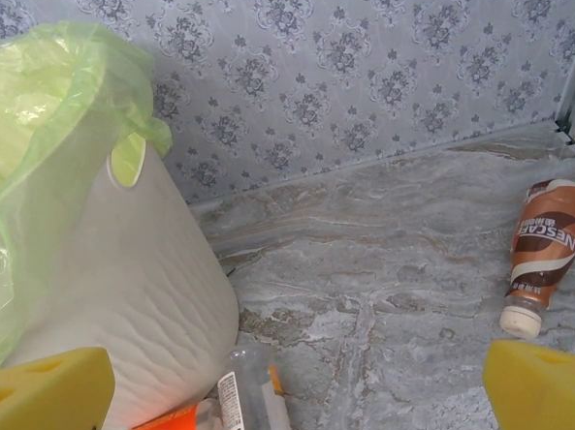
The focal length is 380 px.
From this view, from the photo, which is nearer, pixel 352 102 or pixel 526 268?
pixel 526 268

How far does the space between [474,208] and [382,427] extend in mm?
277

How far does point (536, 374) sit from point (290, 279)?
0.392 metres

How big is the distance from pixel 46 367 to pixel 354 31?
1.486ft

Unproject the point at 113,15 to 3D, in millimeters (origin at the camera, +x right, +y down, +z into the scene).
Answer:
(-185, -213, 406)

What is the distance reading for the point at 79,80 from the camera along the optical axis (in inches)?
8.73

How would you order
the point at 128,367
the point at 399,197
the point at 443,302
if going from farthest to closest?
1. the point at 399,197
2. the point at 443,302
3. the point at 128,367

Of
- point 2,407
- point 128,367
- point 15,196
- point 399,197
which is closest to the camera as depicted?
point 2,407

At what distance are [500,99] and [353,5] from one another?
0.256m

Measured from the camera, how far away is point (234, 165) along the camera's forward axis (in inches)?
22.35

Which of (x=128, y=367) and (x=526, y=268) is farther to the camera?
(x=526, y=268)

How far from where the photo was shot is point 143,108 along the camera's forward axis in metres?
0.267

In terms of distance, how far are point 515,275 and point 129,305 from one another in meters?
0.343

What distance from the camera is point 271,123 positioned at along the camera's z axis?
20.48 inches

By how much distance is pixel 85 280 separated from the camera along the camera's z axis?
0.714 feet

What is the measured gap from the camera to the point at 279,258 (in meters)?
0.484

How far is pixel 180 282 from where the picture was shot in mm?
305

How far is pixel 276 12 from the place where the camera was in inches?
16.37

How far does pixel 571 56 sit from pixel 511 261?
295mm

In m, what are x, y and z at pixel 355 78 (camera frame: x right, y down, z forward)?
(0.086, -0.174, 0.482)

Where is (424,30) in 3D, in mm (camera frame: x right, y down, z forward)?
(161, -218, 443)

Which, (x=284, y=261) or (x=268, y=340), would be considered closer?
(x=268, y=340)

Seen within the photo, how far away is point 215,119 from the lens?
1.669 ft
